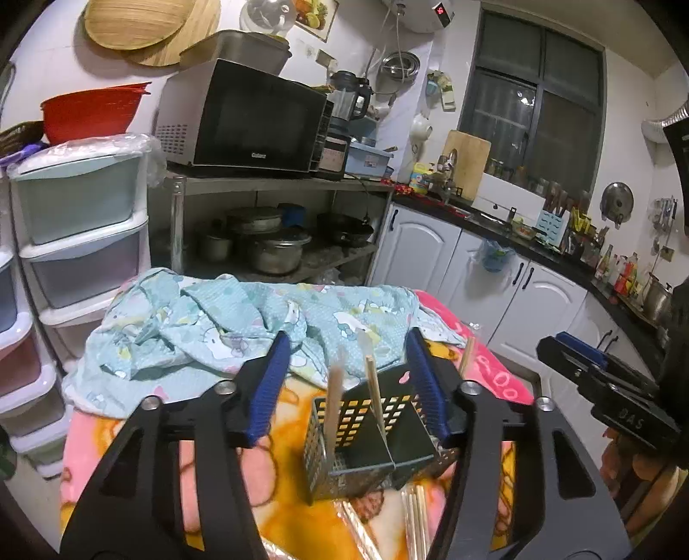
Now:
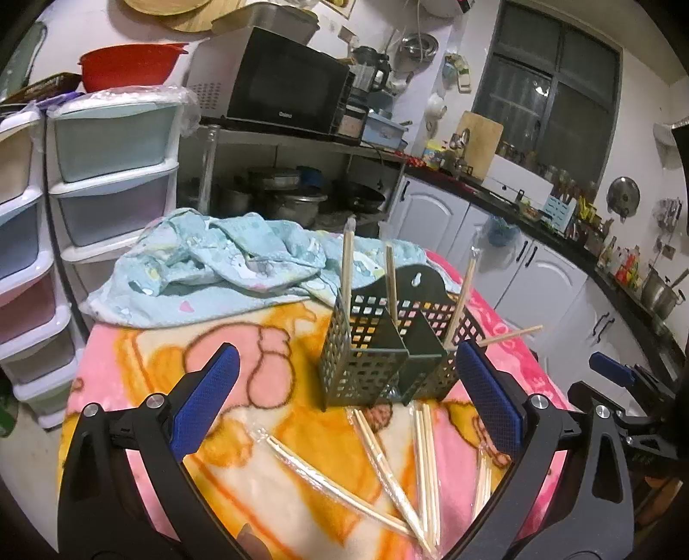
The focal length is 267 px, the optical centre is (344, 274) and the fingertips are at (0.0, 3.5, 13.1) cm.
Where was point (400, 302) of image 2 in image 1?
[386, 399]
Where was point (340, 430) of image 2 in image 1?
[328, 523]
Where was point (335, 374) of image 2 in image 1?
[318, 479]
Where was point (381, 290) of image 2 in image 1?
[363, 394]
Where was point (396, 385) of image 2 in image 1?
[387, 477]
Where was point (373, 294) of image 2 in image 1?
[355, 398]
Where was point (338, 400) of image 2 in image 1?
[325, 496]
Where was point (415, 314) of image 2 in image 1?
[404, 406]
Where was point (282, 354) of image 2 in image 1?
[263, 446]
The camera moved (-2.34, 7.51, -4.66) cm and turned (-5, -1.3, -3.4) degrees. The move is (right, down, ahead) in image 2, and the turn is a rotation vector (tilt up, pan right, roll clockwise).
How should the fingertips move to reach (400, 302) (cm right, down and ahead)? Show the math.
Same point in image 1: (386, 399)
Lens distortion: too large to triangulate
Depth ≈ 30.3 cm
Right of the camera ≈ 6.6 cm
Down from the camera ≈ 3.2 cm
Offset = (right, down, depth) - fingertips = (6.6, 3.2, 30.3) - (0.0, 3.5, 13.1) = (6.6, -0.3, 17.2) cm
Would the fingertips close on that exact spot? no
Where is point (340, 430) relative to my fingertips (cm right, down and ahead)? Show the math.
Same point in image 1: (328, 523)
Lens distortion: too large to triangulate
Depth ≈ 25.9 cm
Right of the camera ≈ -0.4 cm
Down from the camera ≈ 17.3 cm
Offset = (right, down, depth) - fingertips = (-0.4, 17.3, 25.9) - (0.0, 3.5, 13.1) = (-0.4, 13.8, 12.8) cm
Would the fingertips close on that exact spot? no
